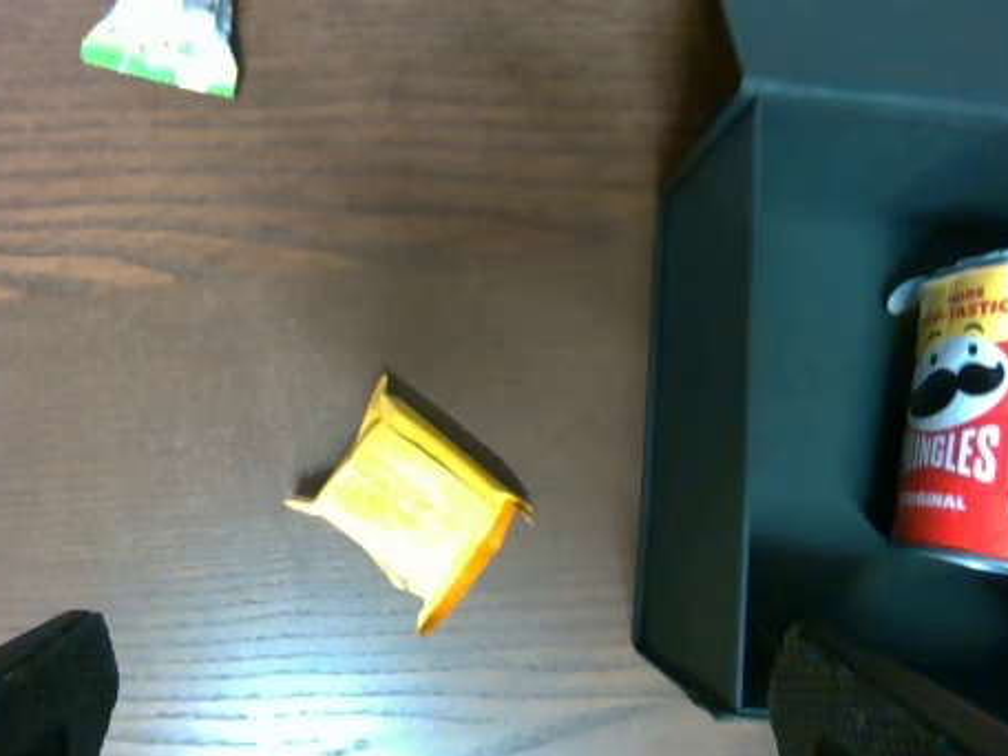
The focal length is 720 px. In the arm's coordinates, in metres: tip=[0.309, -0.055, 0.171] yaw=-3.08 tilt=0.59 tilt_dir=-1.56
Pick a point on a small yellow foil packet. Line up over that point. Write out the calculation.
Small yellow foil packet: at (412, 498)
Spot straight below the gripper: (419, 557)
Gap right in the picture ~ -0.003 m
Gap up in the picture ~ 0.020 m
Picture right, in the arm's axes = (cos(yaw), sin(yaw)) = (cos(-3.08), sin(-3.08)) = (-0.998, -0.062)
Picture up, in the arm's axes = (-sin(yaw), cos(yaw)) = (0.062, -0.998)
Move = gap right * picture right + gap up * picture up = -0.003 * (-0.998, -0.062) + 0.020 * (0.062, -0.998) = (0.004, -0.020) m
Goal = tip + move = (0.309, -0.055) + (0.004, -0.020) = (0.313, -0.075) m
Distance to move = sqrt(0.004**2 + (-0.020)**2) = 0.02040 m
Lined up before moving (within 0.02 m)? 0.02040 >= 0.02, so no
